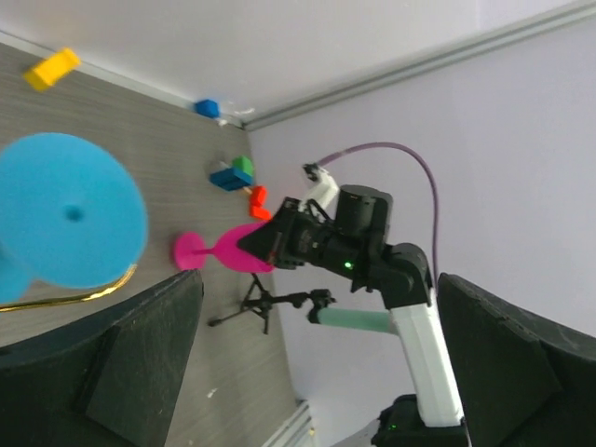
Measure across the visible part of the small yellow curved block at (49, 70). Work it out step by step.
Physical size ~ 7.6 cm
Opposite edges: (30, 84), (74, 54)
Size in pixels = sqrt((74 - 30)**2 + (84 - 54)**2) = 53 px
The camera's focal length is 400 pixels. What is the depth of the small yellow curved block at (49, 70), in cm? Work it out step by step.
Distance = focal length * physical size / size in pixels = 400 * 7.6 / 53 = 57.4 cm
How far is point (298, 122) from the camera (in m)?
1.009
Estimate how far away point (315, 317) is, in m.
0.742
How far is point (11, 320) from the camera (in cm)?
45.7
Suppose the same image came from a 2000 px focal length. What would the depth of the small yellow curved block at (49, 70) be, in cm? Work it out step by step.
Distance = focal length * physical size / size in pixels = 2000 * 7.6 / 53 = 286.8 cm
